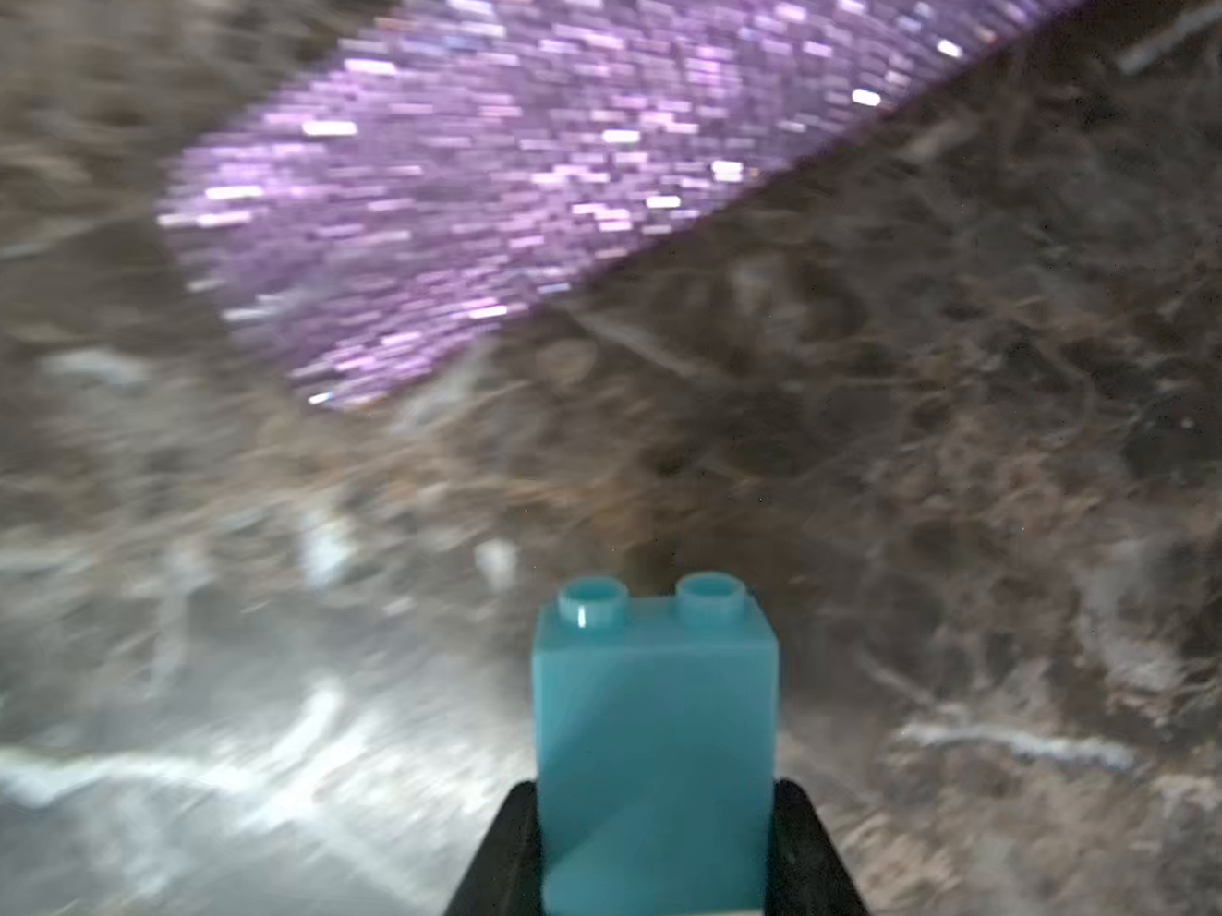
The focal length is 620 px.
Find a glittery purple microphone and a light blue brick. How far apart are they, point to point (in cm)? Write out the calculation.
Glittery purple microphone: at (669, 40), depth: about 7.0 cm
Light blue brick: at (650, 675), depth: about 7.9 cm
Offset across the image: about 7.0 cm
Depth offset = 7.9 - 7.0 = 0.9 cm
Distance = sqrt(offset across the image^2 + depth offset^2) = sqrt(7.0^2 + 0.9^2) = 7.1 cm
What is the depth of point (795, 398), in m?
0.11
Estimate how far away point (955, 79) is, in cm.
10.7
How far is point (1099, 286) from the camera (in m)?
0.11
